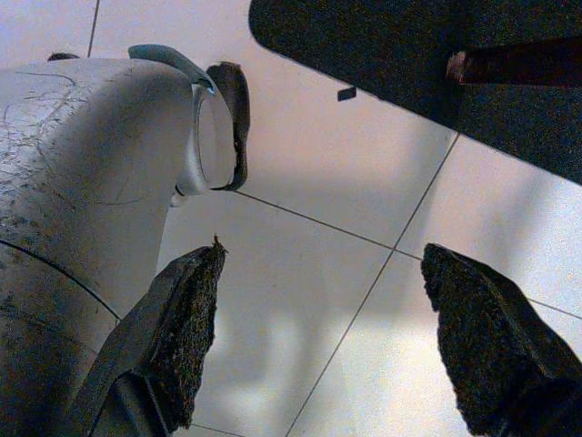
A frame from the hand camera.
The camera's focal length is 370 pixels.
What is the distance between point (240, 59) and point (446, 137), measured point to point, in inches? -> 14.3
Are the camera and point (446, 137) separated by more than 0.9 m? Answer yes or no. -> No
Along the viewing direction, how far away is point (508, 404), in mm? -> 73
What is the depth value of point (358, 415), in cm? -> 80.7
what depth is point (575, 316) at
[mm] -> 767
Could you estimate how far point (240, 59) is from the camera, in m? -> 0.570
